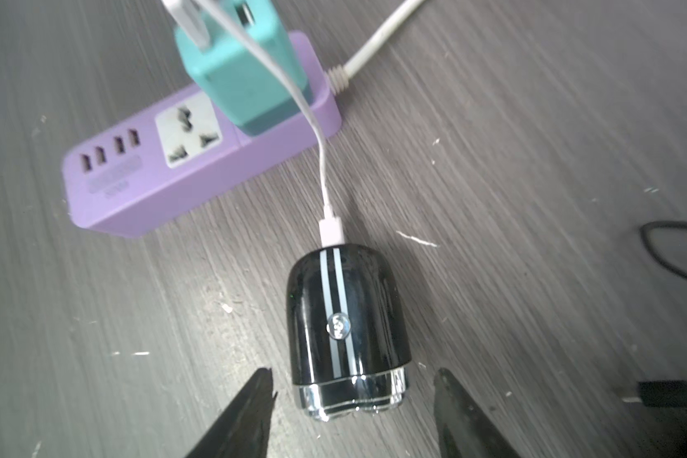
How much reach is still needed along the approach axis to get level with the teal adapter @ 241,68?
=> Approximately 2.4 inches
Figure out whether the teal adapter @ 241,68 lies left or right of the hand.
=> Left
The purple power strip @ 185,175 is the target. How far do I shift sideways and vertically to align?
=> 3.8 inches to the left and 1.7 inches up
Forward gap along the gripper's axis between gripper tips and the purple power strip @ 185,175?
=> Approximately 3.2 inches
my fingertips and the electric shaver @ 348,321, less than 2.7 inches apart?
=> Yes
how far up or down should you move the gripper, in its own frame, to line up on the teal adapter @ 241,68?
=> 3.5 inches up
